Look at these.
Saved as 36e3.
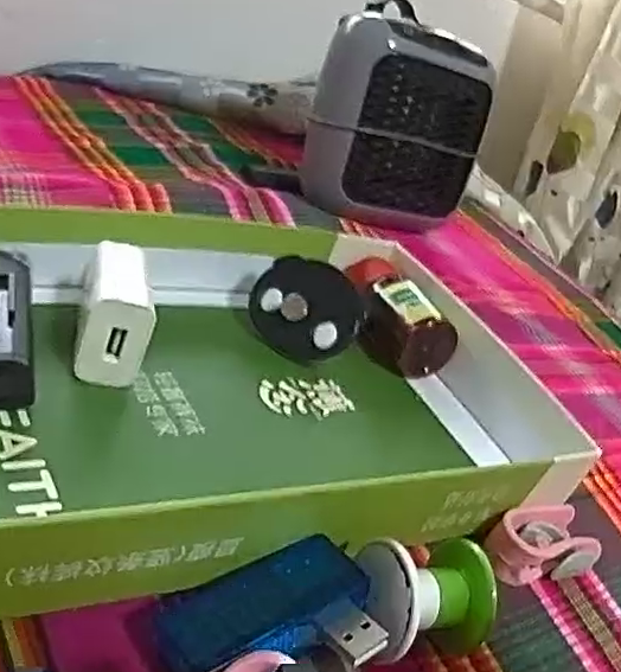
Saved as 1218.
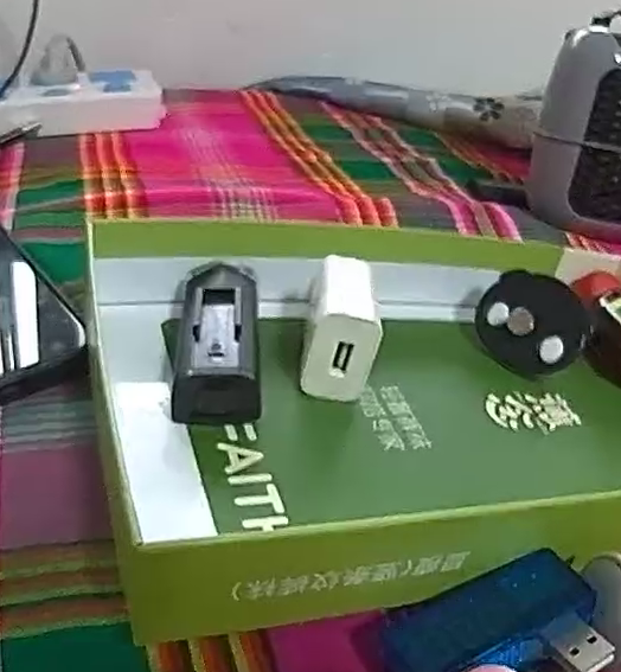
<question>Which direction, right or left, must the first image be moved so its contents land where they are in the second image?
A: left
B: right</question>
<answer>B: right</answer>
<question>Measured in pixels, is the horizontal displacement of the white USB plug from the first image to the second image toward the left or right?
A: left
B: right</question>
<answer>B: right</answer>
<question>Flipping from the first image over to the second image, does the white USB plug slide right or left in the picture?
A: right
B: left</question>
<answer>A: right</answer>
